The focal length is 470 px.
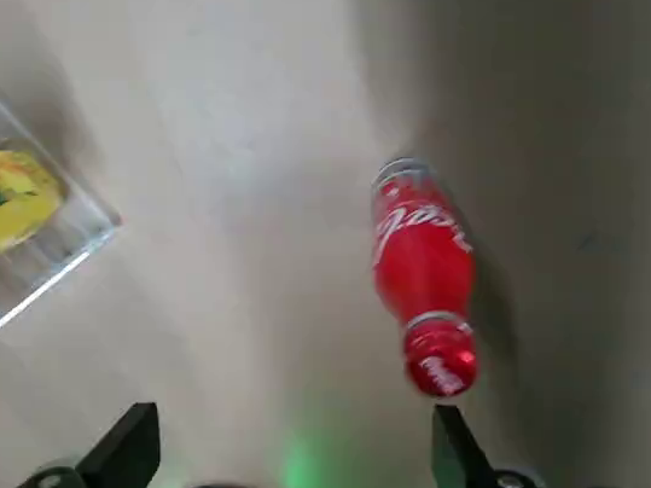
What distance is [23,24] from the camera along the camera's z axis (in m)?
0.306

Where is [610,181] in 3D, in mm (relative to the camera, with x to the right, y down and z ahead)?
(194, -42, 319)

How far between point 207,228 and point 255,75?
122mm

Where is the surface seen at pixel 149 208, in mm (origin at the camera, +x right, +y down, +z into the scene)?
(-136, -27, 360)

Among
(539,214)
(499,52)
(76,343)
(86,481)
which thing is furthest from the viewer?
(76,343)

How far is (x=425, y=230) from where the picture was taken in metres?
0.233

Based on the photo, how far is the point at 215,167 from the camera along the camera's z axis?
34.0 centimetres

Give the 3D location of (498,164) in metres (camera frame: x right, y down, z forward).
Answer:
(0.117, -0.054, 0.320)

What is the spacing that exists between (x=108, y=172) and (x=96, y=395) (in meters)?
0.246

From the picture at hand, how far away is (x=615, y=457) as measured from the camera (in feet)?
1.439

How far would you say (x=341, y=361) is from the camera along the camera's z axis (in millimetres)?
415

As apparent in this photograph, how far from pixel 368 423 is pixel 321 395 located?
56 millimetres

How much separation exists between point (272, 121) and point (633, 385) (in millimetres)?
372

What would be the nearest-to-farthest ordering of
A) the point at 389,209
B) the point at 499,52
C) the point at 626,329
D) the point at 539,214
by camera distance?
the point at 389,209 → the point at 499,52 → the point at 539,214 → the point at 626,329

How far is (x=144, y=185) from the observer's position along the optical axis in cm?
35.2

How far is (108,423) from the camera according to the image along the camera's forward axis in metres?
0.482

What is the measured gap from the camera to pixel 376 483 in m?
0.490

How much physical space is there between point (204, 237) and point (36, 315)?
0.190 m

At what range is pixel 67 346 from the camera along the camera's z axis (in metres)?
0.435

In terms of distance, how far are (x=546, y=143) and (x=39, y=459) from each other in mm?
606

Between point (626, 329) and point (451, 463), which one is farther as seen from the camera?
point (626, 329)

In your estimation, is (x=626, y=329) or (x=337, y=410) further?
(x=337, y=410)
